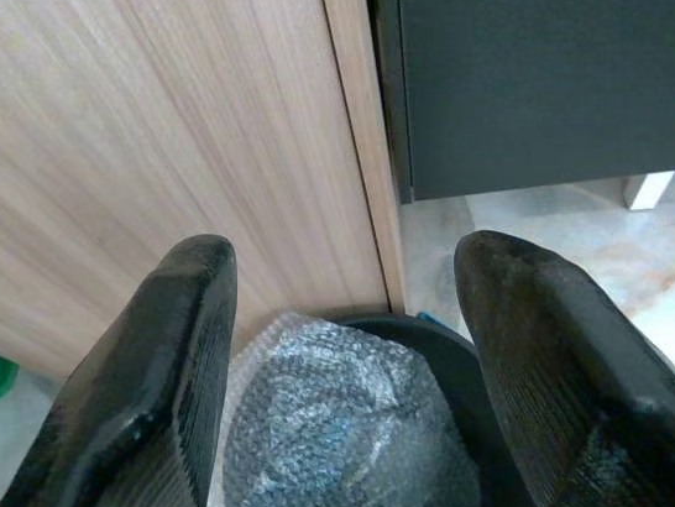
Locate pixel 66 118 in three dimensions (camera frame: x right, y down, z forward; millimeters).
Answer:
(-172, -86, 310)

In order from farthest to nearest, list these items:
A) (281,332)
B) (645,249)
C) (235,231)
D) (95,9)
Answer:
1. (645,249)
2. (281,332)
3. (235,231)
4. (95,9)

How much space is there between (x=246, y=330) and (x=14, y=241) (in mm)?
280

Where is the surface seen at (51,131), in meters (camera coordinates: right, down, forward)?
(-0.188, -0.080, 0.320)

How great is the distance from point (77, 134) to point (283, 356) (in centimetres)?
28.0

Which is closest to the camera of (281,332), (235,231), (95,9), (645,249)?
(95,9)

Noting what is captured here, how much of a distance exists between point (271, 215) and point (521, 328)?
1.131 ft

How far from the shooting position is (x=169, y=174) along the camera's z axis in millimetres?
360

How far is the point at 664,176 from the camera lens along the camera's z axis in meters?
0.793

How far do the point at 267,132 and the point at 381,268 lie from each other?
0.207 meters

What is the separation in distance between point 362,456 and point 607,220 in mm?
585

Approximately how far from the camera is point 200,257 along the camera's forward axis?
0.080 metres

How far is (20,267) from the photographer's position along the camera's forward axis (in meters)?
0.478

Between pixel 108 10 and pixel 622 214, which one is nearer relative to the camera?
pixel 108 10

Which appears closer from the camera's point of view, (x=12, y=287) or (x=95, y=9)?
(x=95, y=9)

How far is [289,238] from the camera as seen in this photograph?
0.438 m

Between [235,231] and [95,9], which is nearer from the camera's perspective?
[95,9]

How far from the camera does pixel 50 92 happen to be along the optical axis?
0.957 ft

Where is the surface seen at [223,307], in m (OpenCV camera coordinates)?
(-0.019, 0.009, 0.080)

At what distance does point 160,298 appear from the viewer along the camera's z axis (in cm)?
6.8

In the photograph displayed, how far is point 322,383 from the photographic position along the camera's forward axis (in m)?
0.493

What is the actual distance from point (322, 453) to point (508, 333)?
436mm

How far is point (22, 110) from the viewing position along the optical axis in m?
0.303
